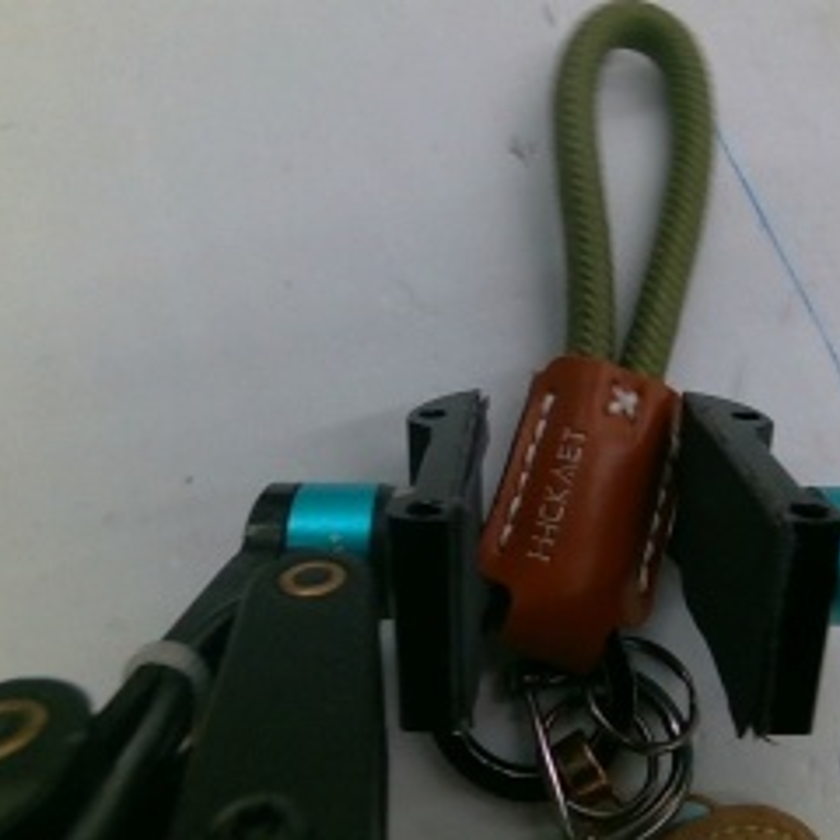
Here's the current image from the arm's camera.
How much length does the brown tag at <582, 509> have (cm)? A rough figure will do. 4 centimeters
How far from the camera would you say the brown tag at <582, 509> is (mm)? 95 millimeters
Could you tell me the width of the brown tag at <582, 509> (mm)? 21 millimeters
